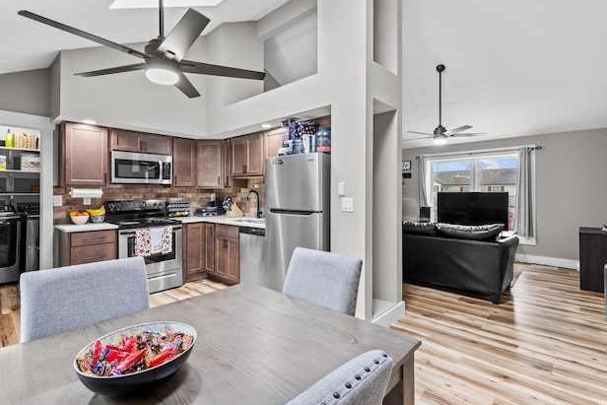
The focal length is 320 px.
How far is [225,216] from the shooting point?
4.98 meters

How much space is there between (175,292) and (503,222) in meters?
5.48

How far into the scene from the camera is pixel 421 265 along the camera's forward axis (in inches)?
161

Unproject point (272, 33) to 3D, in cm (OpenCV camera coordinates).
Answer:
(-40, -217, 409)

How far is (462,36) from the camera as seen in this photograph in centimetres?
375

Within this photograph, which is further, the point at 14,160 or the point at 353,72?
the point at 14,160

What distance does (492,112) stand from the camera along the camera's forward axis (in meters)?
4.93

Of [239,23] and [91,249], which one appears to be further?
[239,23]

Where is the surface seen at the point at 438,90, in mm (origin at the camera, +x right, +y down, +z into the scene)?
(1980, -1641, 4644)

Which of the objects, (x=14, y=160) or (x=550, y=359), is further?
(x=14, y=160)

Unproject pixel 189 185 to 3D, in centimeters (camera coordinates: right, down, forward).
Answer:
(-163, -24, 460)

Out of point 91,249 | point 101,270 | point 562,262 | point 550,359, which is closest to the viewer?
point 101,270

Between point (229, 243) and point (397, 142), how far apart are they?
7.92 ft

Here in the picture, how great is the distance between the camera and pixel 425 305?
11.4 feet

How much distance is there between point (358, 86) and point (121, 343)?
7.94 ft

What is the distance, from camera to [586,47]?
3.43 m

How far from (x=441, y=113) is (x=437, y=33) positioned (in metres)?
1.65

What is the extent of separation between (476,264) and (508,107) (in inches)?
104

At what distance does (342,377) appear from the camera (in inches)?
23.1

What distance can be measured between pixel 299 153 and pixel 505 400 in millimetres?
2507

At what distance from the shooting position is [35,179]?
4.72m

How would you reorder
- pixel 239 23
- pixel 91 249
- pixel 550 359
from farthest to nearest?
pixel 239 23
pixel 91 249
pixel 550 359

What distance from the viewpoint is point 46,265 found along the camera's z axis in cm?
382
